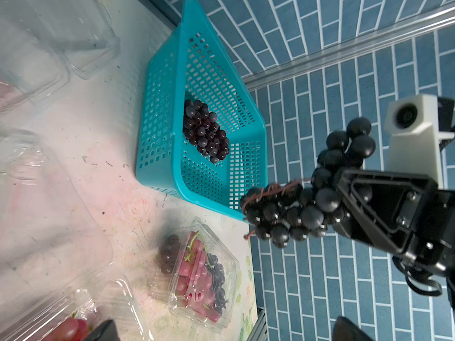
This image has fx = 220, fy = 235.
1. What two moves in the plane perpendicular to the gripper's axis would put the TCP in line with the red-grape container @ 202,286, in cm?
3.4 cm to the left, 17.5 cm down
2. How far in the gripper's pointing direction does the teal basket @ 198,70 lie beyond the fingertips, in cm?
37.7 cm
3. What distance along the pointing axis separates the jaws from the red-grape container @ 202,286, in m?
0.174 m
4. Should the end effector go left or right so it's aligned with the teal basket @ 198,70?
Left
